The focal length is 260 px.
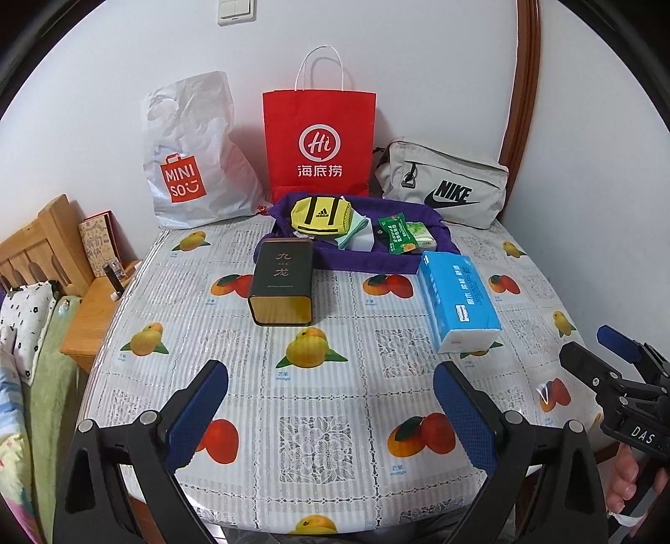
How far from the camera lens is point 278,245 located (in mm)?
370

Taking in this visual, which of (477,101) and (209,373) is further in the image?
(477,101)

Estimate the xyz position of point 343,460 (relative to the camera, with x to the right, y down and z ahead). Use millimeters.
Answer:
(13, 178, 228)

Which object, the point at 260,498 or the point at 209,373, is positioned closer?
the point at 209,373

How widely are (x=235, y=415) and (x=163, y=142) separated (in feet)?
1.527

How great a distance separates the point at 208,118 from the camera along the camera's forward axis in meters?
0.343

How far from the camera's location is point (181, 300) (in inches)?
14.46

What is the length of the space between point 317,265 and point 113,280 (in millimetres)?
626

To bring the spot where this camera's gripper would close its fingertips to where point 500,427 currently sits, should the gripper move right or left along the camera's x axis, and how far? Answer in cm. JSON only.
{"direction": "right", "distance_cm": 5.5}

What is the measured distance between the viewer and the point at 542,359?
0.307 meters

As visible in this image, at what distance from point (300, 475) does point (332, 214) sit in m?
0.396

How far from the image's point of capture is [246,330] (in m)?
0.340

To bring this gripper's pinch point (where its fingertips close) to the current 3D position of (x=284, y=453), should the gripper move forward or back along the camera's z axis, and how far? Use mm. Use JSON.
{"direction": "forward", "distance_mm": 99}

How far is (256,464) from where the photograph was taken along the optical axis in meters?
0.218

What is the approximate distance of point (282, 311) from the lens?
32.7 cm

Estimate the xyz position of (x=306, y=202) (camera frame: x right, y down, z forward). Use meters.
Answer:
(-0.046, -0.166, 0.462)

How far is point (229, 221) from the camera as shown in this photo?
0.528 m

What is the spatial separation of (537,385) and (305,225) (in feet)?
1.561

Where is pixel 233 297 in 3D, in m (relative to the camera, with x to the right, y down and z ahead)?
(-0.151, 0.010, 0.378)

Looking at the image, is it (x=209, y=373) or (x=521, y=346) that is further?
(x=521, y=346)

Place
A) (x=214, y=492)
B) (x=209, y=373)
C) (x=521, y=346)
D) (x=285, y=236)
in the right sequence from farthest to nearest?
(x=285, y=236) > (x=521, y=346) > (x=214, y=492) > (x=209, y=373)

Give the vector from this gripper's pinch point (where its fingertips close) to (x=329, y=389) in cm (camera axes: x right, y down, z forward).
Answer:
(-0.1, 8.0, 15.6)

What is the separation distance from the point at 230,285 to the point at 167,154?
0.286 metres

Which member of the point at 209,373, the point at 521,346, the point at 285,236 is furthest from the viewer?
the point at 285,236

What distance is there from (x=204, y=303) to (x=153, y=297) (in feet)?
0.362

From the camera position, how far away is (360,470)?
220 millimetres

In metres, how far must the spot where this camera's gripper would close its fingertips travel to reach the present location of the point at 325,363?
0.189
